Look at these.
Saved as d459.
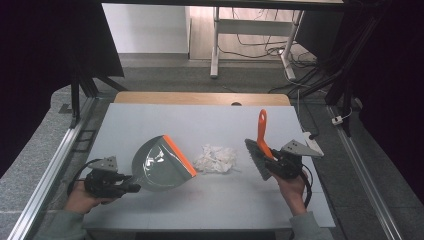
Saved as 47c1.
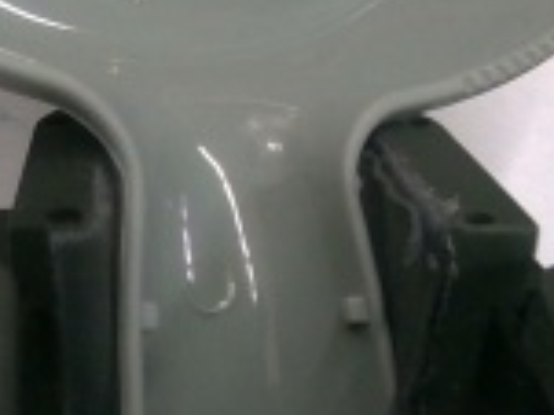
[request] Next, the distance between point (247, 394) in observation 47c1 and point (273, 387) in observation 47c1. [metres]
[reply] 0.003 m
